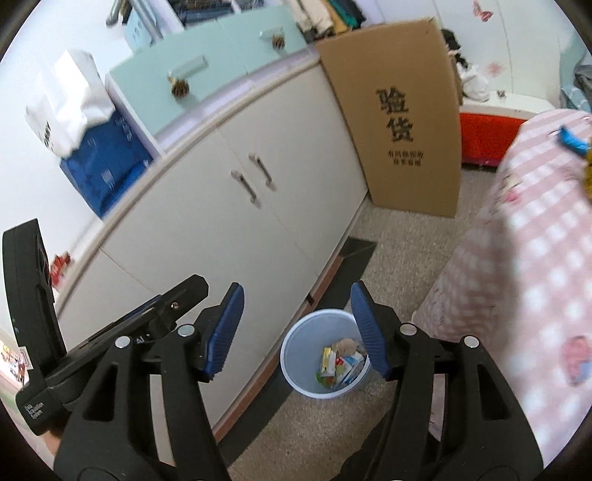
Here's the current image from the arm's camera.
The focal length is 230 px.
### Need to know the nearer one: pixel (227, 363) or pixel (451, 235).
pixel (227, 363)

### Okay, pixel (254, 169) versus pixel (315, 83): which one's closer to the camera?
pixel (254, 169)

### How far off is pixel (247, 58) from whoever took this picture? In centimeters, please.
57.4

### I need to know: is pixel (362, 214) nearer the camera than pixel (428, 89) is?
no

